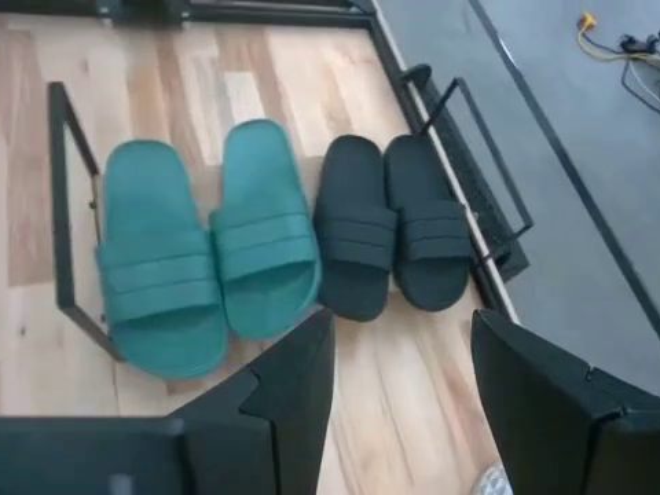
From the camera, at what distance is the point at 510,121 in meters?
2.104

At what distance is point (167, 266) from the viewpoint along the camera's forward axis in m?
0.417

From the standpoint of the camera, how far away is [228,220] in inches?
17.63

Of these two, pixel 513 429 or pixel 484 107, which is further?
pixel 484 107

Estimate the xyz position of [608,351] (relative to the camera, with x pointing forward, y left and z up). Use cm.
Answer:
(161.7, -106.0, -39.6)

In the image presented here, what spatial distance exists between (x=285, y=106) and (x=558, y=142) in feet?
6.235

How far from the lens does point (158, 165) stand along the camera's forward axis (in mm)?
485

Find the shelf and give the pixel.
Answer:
(59,206)

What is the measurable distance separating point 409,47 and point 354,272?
6.525 ft

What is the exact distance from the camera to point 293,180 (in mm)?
522

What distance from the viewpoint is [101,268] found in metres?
0.410

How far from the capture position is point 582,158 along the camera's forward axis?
210.1cm

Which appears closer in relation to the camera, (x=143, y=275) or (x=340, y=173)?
(x=143, y=275)

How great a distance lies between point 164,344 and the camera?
41.9cm

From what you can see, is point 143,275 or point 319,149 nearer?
point 143,275

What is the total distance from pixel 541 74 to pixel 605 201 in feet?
2.663

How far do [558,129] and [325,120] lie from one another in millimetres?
1930

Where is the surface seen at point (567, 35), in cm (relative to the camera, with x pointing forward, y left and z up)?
(259.0, -143.5, 128.7)
